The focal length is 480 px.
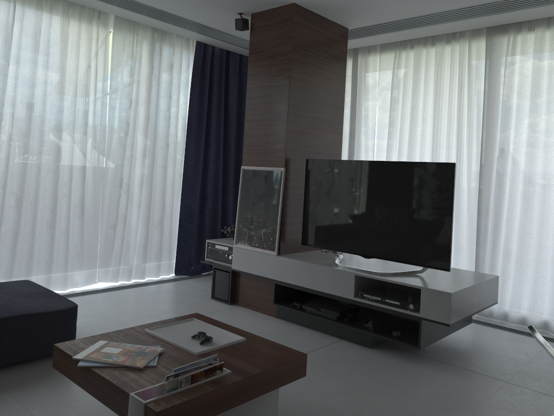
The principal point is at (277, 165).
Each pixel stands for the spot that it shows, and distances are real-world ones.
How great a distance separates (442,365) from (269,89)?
7.95 ft

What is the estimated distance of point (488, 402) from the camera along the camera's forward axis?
2.55 m

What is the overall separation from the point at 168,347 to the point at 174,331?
200 millimetres

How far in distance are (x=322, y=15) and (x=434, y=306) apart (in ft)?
8.39

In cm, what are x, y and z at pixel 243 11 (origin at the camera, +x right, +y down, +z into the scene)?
(-29, -134, 416)

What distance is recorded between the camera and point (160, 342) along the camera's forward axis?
222 cm

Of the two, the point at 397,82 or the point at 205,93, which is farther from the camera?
the point at 205,93

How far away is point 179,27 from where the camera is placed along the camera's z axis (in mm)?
4722

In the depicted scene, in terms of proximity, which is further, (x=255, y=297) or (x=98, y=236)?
(x=98, y=236)

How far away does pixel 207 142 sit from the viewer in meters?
5.41

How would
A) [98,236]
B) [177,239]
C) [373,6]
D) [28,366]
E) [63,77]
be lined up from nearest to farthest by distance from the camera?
[28,366] < [373,6] < [63,77] < [98,236] < [177,239]

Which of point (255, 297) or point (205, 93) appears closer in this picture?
point (255, 297)

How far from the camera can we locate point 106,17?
176 inches

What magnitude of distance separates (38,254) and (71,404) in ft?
7.08

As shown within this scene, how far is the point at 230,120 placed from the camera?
560 cm

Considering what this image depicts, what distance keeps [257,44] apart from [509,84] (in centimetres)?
219

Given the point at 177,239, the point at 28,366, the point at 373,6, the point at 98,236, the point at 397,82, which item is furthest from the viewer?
the point at 177,239

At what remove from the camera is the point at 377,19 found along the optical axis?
13.7 ft

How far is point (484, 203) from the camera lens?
4.24 meters

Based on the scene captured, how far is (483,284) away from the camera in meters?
3.25

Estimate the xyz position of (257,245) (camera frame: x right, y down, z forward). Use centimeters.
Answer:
(-16, 67, 396)

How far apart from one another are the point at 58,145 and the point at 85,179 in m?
0.38

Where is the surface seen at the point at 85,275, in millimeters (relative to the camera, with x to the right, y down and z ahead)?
(-1763, 1016, 4392)
